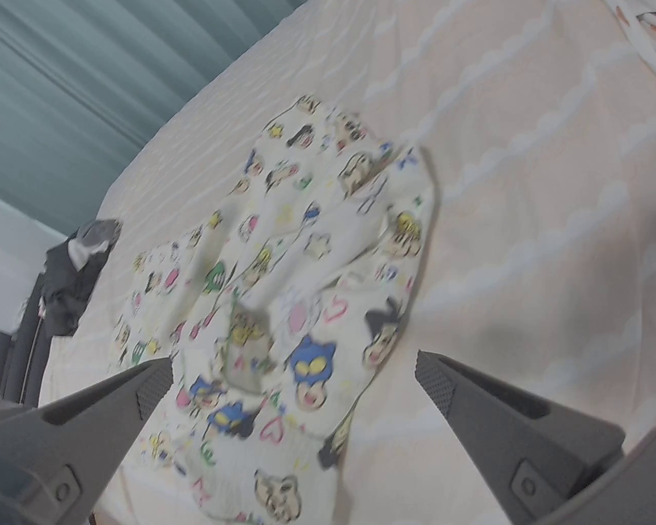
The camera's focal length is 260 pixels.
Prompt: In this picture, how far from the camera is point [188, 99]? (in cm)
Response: 121 centimetres

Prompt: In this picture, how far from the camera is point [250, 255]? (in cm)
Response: 29 centimetres

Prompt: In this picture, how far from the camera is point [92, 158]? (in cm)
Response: 132 centimetres

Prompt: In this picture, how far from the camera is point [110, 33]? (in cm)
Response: 75 centimetres

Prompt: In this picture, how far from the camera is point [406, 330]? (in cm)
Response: 18 centimetres

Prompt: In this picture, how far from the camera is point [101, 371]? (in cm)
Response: 41 centimetres

